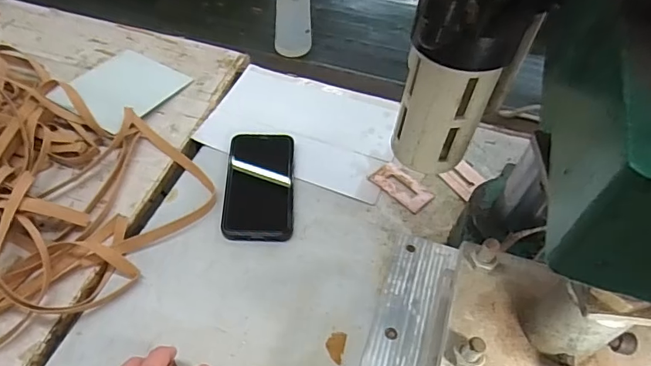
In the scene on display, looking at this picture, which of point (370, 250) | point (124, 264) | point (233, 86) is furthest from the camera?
point (233, 86)

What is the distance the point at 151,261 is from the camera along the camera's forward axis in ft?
1.500

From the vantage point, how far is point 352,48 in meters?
0.746

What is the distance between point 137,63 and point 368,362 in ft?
1.727

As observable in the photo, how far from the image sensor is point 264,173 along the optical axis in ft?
1.745

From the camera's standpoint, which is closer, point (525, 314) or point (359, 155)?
point (525, 314)

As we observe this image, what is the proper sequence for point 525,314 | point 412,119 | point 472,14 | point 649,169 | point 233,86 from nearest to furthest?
point 649,169, point 472,14, point 525,314, point 412,119, point 233,86

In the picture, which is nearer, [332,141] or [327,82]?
[332,141]

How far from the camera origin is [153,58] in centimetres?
66.5

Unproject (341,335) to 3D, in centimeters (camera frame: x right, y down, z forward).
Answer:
(1.4, 14.1, 42.8)

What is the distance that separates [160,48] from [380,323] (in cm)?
52.7

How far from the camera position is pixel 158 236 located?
47.7cm

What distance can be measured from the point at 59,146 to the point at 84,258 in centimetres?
15.9

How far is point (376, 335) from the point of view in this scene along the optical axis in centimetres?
35.1

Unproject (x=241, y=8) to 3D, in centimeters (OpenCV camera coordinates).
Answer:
(-14.6, -29.1, 80.7)

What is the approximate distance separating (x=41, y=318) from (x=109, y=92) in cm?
31.7

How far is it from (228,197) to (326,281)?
142mm

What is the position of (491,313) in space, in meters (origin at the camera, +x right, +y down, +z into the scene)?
(0.101, 0.082, 0.301)

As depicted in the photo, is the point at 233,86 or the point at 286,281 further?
the point at 233,86

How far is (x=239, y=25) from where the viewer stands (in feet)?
2.521

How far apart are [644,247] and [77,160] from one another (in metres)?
0.531

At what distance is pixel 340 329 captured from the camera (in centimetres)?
43.3

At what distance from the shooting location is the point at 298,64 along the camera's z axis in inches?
27.69
